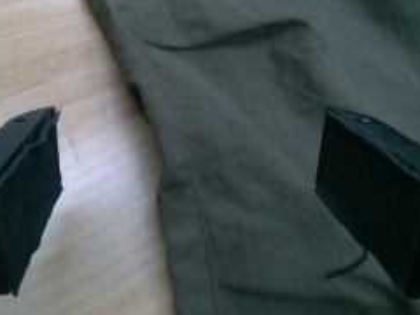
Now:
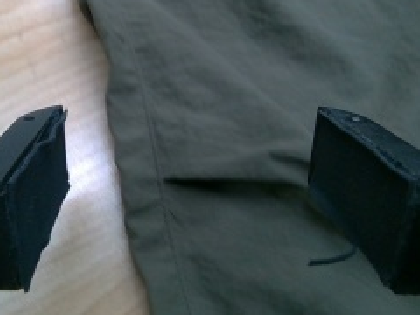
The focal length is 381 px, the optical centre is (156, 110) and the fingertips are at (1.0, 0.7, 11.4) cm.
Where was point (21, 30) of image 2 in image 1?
[60, 102]
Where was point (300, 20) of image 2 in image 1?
[348, 100]
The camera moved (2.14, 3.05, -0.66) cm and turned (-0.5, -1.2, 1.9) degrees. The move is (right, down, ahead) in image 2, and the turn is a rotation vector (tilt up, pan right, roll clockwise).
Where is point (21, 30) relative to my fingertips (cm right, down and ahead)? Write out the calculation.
Same point in image 1: (60, 102)
Lens distortion: small
With the camera's turn undone = (60, 102) rotated by (0.5, 1.2, -1.9) degrees = (68, 102)
Parallax in y = 102 - 30 = 72 px
Pixels from centre = 102 - 110 = -8 px
Depth = (focal length × move down - pixels from centre × move ahead) / parallax = (381 × 3.05 - (-8) × (-0.66)) / 72 = (1162.05 - 5.28) / 72 = 1156.77 / 72 = 16.1 cm
Right of the camera = (x - centre x) × depth / focal length = (21 - 156) × 16.1 / 381 = -5.7 cm
Down from the camera = (y - centre y) × depth / focal length = (30 - 110) × 16.1 / 381 = -3.4 cm
From the fingertips = (right, down, depth) - fingertips = (-5.7, -3.4, 16.1) - (1.0, 0.7, 11.4) = (-6.7, -4.1, 4.7) cm
Between the fingers? no
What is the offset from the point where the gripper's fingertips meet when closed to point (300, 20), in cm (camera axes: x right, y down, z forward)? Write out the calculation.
Same point in image 1: (348, 100)
Lens distortion: small
With the camera's turn undone = (348, 100) rotated by (0.5, 1.2, -1.9) degrees = (358, 90)
Parallax in y = 90 - 20 = 70 px
Pixels from centre = 90 - 110 = -20 px
Depth = (focal length × move down - pixels from centre × move ahead) / parallax = (381 × 3.05 - (-20) × (-0.66)) / 70 = (1162.05 - 13.2) / 70 = 1148.85 / 70 = 16.4 cm
Right of the camera = (x - centre x) × depth / focal length = (300 - 156) × 16.4 / 381 = 6.2 cm
Down from the camera = (y - centre y) × depth / focal length = (20 - 110) × 16.4 / 381 = -3.9 cm
From the fingertips = (right, down, depth) - fingertips = (6.2, -3.9, 16.4) - (1.0, 0.7, 11.4) = (5.2, -4.6, 5.0) cm
Between the fingers? no
